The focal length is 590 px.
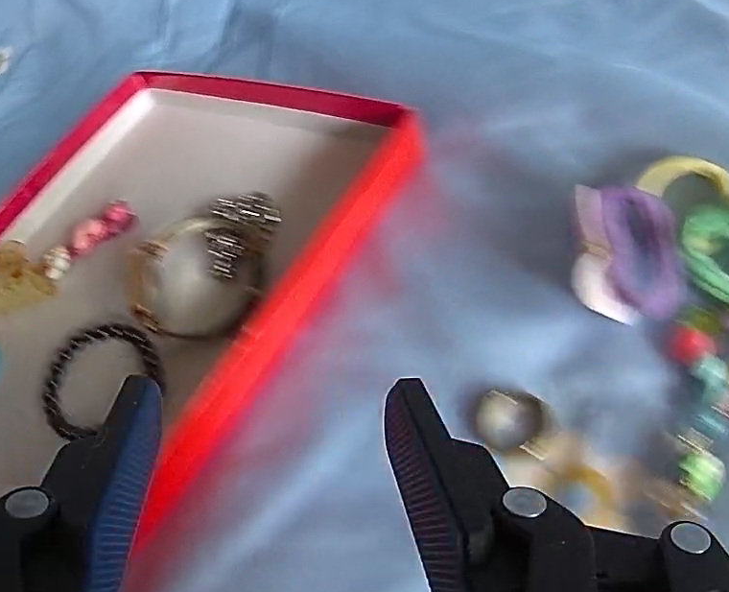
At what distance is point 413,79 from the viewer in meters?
0.285

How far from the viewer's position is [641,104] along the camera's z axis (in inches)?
8.66

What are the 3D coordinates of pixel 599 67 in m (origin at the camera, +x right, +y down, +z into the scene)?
(0.109, -0.098, 0.237)

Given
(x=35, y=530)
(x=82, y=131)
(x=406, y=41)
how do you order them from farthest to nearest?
(x=82, y=131) → (x=406, y=41) → (x=35, y=530)

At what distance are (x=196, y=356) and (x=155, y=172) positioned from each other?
13.8cm

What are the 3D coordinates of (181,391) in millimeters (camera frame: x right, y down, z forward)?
(-73, 40, 229)

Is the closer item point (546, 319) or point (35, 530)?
point (35, 530)

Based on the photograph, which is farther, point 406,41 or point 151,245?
point 406,41

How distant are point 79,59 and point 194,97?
0.239 meters

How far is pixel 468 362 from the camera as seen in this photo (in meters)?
0.202

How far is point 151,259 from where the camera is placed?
0.255 metres

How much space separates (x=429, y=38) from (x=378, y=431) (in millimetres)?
209

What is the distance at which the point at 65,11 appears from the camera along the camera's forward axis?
492mm

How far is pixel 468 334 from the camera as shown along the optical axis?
0.208m

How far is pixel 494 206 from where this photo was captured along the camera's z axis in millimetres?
236

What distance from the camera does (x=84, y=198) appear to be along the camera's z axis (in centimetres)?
32.8

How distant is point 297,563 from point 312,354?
3.16 inches

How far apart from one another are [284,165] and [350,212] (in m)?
0.078

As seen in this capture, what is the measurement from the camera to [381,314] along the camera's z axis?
224 mm

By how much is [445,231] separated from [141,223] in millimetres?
165

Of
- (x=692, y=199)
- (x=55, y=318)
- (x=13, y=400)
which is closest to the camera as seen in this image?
(x=692, y=199)

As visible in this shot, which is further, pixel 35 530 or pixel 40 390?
pixel 40 390

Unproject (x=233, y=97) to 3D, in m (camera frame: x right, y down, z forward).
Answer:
(-0.073, -0.113, 0.318)
